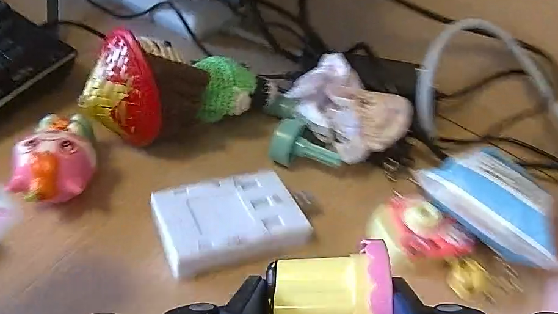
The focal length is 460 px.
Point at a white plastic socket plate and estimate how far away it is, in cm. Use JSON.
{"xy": [229, 222], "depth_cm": 22.4}
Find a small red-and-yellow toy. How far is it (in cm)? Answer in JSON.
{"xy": [414, 226], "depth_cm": 25.9}
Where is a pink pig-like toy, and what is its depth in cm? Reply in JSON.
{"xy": [54, 160], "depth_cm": 20.0}
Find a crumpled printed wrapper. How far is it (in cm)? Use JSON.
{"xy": [353, 107], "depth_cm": 28.8}
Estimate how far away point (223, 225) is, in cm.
22.3
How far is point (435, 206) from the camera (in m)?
0.267
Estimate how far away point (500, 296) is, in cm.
24.7
